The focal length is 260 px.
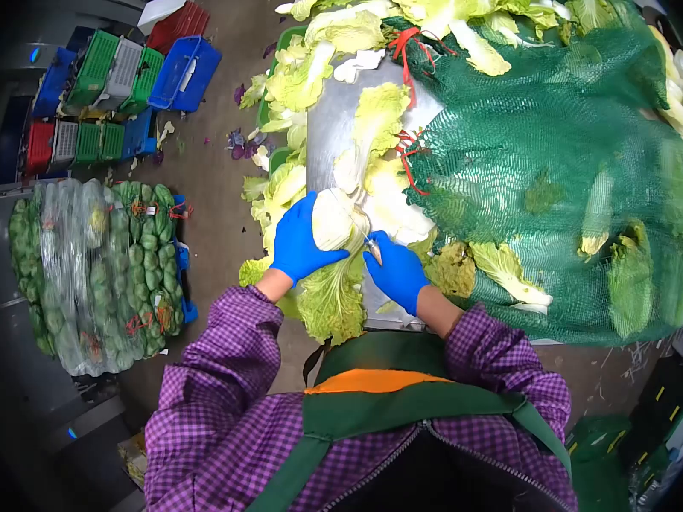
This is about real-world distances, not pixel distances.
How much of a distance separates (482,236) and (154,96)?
2137 millimetres

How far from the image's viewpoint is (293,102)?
19.48 inches

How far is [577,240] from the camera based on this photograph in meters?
0.347

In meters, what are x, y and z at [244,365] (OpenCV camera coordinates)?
(-0.154, 0.175, 0.372)

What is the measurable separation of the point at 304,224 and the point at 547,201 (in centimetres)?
43.8

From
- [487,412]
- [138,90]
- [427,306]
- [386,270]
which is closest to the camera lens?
[487,412]

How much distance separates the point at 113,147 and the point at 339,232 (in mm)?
2585

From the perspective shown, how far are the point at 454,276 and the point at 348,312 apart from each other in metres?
0.218

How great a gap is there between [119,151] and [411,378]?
2.824m

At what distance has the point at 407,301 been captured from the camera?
1.208 feet

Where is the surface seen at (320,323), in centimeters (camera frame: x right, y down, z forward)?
(-4.2, 13.5, 51.1)

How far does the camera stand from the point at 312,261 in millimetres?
430

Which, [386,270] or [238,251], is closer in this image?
[386,270]

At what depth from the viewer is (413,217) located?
46.1cm

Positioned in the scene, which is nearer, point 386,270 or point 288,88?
point 386,270

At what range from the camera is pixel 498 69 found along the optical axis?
1.081 feet

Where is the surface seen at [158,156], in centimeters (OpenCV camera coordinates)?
(-154.4, -83.3, 169.4)

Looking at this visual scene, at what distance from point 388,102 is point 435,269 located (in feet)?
1.045

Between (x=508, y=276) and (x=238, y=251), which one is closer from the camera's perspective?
(x=508, y=276)

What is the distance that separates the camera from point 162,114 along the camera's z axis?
162.6 centimetres

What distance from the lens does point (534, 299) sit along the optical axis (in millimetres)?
390

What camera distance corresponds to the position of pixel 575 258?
1.173ft

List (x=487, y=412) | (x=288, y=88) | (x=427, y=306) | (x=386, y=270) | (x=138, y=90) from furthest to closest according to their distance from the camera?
(x=138, y=90) → (x=288, y=88) → (x=386, y=270) → (x=427, y=306) → (x=487, y=412)
